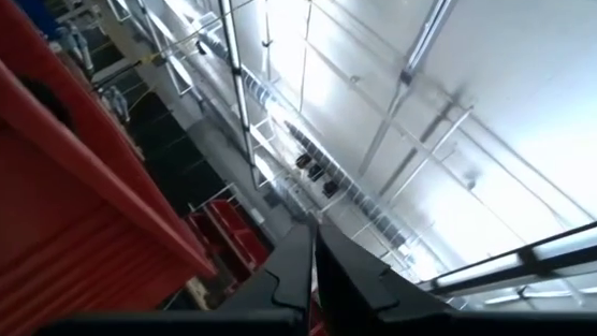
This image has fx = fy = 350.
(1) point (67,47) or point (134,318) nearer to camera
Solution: point (134,318)
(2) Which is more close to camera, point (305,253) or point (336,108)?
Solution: point (305,253)
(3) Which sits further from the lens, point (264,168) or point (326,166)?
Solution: point (264,168)
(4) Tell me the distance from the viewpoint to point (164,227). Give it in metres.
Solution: 0.40m
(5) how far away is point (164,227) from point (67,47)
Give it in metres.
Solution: 4.06m
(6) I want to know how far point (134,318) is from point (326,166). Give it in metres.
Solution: 4.59m
